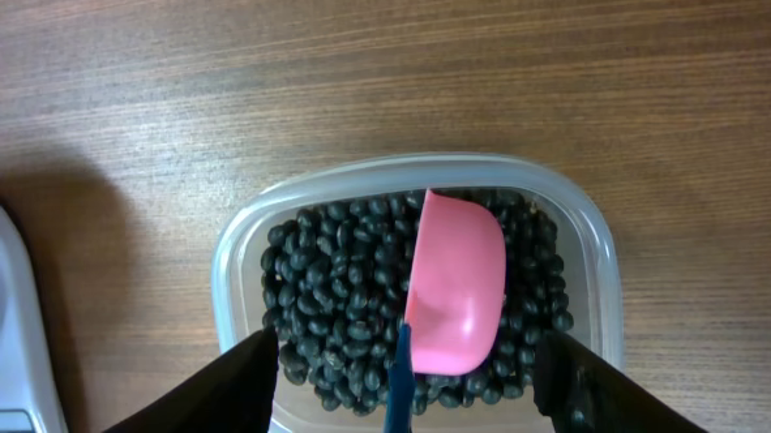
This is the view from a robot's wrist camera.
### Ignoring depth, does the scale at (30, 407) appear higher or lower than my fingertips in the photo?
lower

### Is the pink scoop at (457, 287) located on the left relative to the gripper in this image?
no

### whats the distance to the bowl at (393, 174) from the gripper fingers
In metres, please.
0.081 m

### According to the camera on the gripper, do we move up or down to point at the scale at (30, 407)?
down

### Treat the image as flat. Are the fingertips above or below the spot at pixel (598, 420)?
above

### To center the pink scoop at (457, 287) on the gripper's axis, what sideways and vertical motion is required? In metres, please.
right 0.016 m, down 0.021 m

